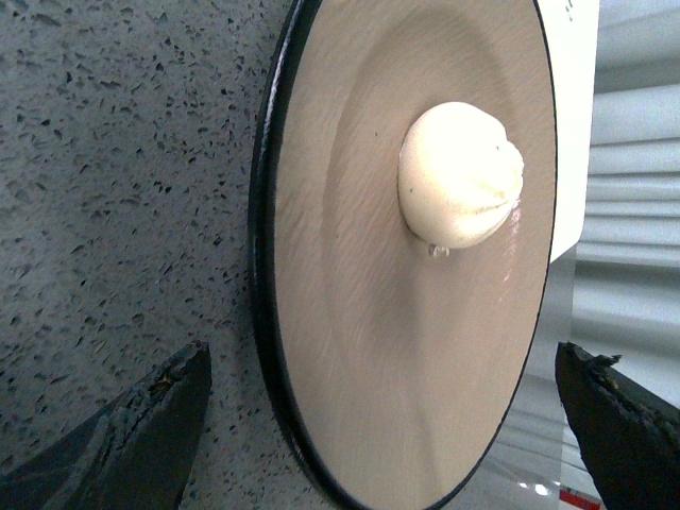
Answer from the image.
> Depth of the bun near 460,175 from the viewer?
[a] 14.6 cm
[b] 49.9 cm
[c] 27.0 cm
[a]
> Estimate the true distance between pixel 617,79 and the plate near 362,352.
[a] 204.7 cm
[b] 108.5 cm
[c] 57.5 cm
[d] 386.3 cm
[c]
> Can you tell me whether pixel 434,166 or pixel 387,17 is closer to the camera?
[a] pixel 434,166
[b] pixel 387,17
[b]
> Please tell me the depth of the plate near 362,352 as seen from the camera.
[a] 15.0 cm
[b] 22.3 cm
[a]
